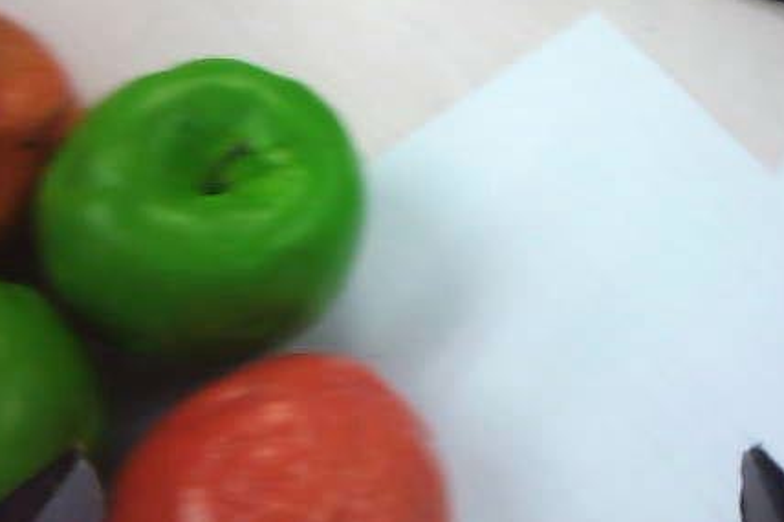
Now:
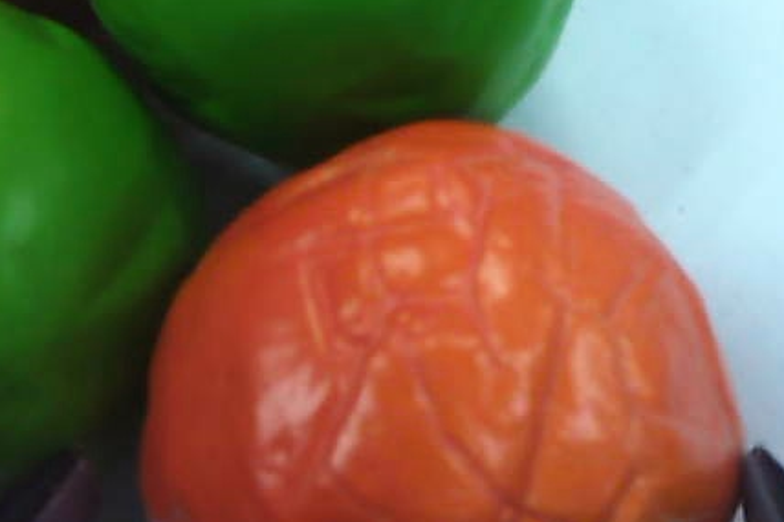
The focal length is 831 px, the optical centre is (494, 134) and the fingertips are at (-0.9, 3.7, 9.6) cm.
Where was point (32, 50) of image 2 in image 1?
[16, 316]
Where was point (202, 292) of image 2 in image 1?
[137, 469]
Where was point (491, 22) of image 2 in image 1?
[311, 275]
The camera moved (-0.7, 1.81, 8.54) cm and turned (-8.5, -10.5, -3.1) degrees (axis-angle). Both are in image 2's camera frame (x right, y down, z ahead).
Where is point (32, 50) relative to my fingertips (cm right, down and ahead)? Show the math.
In image 1: (16, 316)
Lens distortion: small
With the camera's turn undone = (16, 316) rotated by (8.5, 10.5, 3.1) degrees = (203, 161)
Disparity in x = 203 - 32 = 171 px
Pixels from centre = 203 - 494 = -291 px
Depth = (focal length × move right - pixels from centre × move ahead) / disparity = (831 × (-0.7) - (-291) × 8.54) / 171 = (-581.7 - (-2485.14)) / 171 = 1903.44 / 171 = 11.1 cm
Right of the camera = (x - centre x) × depth / focal length = (32 - 494) × 11.1 / 831 = -6.2 cm
Down from the camera = (y - centre y) × depth / focal length = (50 - 134) × 11.1 / 831 = -1.1 cm
Offset = (right, down, depth) - fingertips = (-6.2, -1.1, 11.1) - (-0.9, 3.7, 9.6) = (-5.3, -4.8, 1.5) cm
Between the fingers? no
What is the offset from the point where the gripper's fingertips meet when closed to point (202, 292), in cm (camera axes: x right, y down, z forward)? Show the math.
In image 1: (137, 469)
Lens distortion: small
With the camera's turn undone = (137, 469) rotated by (8.5, 10.5, 3.1) degrees = (305, 304)
Disparity in x = 305 - 202 = 103 px
Pixels from centre = 305 - 494 = -189 px
Depth = (focal length × move right - pixels from centre × move ahead) / disparity = (831 × (-0.7) - (-189) × 8.54) / 103 = (-581.7 - (-1614.06)) / 103 = 1032.36 / 103 = 10.0 cm
Right of the camera = (x - centre x) × depth / focal length = (202 - 494) × 10.0 / 831 = -3.5 cm
Down from the camera = (y - centre y) × depth / focal length = (292 - 134) × 10.0 / 831 = 1.9 cm
Offset = (right, down, depth) - fingertips = (-3.5, 1.9, 10.0) - (-0.9, 3.7, 9.6) = (-2.6, -1.8, 0.4) cm
Between the fingers? maybe
